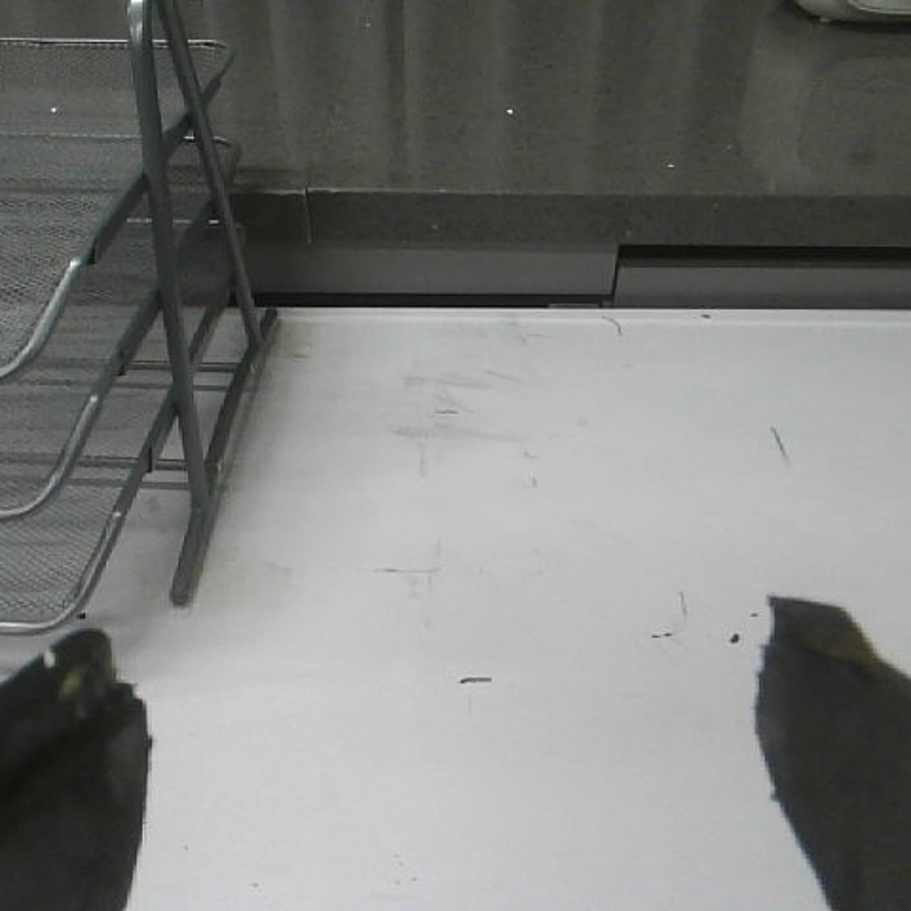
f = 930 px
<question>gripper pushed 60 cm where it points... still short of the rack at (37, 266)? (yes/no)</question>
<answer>No</answer>
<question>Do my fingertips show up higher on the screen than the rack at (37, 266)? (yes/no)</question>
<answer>No</answer>
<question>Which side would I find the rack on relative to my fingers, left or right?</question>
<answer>Left</answer>
